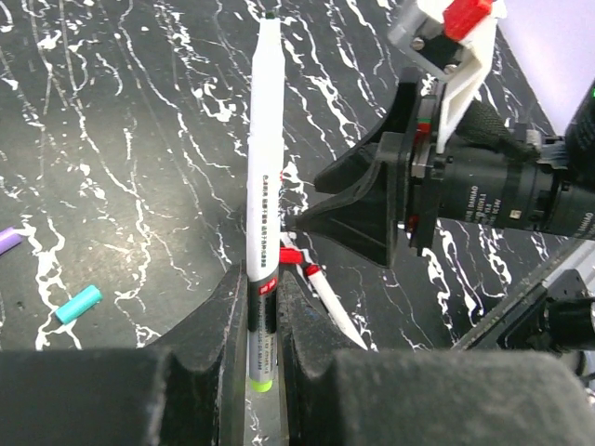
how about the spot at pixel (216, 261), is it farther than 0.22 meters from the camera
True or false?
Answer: true
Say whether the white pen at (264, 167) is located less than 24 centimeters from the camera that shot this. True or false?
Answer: true
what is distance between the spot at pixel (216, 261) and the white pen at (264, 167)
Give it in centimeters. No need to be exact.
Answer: 23 centimeters
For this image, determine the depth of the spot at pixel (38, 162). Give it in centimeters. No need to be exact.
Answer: 28 centimeters
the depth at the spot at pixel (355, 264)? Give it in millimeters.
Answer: 401 millimeters
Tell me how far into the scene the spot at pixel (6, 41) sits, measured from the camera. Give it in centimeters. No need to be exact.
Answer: 29 centimeters
